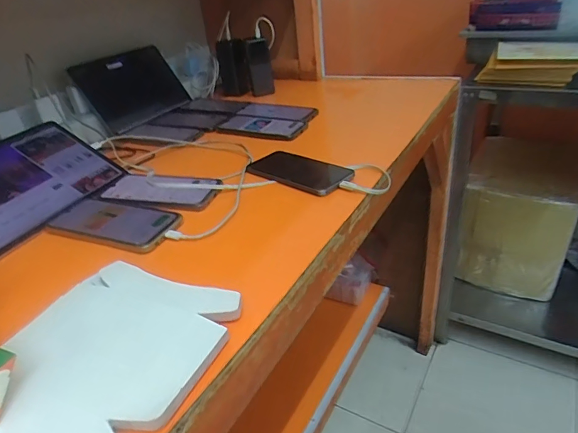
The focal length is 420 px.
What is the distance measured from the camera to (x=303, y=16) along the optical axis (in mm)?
989

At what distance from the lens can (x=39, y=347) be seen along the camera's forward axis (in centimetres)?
33.8

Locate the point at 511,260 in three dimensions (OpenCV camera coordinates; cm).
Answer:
(64.5, 12.6, 121.7)

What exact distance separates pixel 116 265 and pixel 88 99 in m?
0.562

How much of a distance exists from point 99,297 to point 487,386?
114.3 cm

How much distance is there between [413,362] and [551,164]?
29.43 inches

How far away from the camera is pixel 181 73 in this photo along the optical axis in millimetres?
1060

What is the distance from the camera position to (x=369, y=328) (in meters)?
1.202

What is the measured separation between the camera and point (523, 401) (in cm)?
111.8

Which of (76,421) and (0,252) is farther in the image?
(0,252)

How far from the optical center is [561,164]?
4.235 ft

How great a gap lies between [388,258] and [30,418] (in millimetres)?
1047

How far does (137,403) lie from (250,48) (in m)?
0.820

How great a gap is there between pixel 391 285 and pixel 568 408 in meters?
0.531

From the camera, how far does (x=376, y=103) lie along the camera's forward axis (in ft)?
3.190

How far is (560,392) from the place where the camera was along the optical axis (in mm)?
1119

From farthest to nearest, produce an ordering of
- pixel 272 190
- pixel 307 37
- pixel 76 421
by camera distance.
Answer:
1. pixel 307 37
2. pixel 272 190
3. pixel 76 421

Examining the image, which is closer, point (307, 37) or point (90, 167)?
point (90, 167)

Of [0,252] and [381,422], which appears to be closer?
[0,252]

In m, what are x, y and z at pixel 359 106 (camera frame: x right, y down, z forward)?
(0.166, -0.261, 0.993)

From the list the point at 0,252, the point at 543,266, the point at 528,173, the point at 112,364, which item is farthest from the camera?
the point at 528,173

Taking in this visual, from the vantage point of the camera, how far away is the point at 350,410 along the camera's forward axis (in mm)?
1170

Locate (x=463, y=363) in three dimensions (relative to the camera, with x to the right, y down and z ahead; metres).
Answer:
(0.516, 0.436, 1.240)
